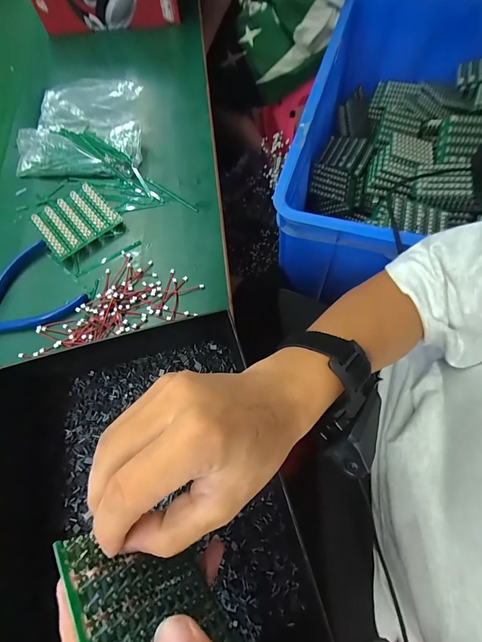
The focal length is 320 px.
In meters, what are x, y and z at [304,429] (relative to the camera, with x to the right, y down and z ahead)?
(0.037, 0.064, 0.186)

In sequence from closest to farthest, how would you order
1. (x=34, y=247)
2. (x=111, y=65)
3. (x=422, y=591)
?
(x=422, y=591) → (x=34, y=247) → (x=111, y=65)

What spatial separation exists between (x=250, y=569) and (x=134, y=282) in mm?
291

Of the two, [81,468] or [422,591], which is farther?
[422,591]

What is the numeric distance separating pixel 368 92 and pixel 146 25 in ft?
1.898

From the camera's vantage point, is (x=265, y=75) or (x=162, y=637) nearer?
(x=162, y=637)

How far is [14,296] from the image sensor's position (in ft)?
1.256

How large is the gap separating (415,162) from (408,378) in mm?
422

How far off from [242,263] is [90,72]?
19.06 inches

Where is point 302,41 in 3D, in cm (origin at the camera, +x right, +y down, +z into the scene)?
(16.4, -74.5, 84.4)

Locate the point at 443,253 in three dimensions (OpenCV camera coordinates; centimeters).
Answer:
(16.6, -5.5, 25.9)

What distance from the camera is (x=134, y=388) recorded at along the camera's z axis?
0.276 m

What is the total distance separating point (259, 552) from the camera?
0.769 feet

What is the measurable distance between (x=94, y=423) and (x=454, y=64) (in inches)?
41.22

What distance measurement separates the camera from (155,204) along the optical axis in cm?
40.8

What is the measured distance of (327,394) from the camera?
19.7 cm

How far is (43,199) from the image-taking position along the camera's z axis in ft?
1.367

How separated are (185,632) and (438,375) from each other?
35.5 centimetres

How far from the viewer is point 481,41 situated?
669 mm

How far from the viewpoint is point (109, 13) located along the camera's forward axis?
0.545m

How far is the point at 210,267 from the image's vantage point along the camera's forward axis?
14.36 inches

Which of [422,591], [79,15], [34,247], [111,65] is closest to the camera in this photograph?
[422,591]

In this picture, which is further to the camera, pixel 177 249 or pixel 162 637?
pixel 177 249
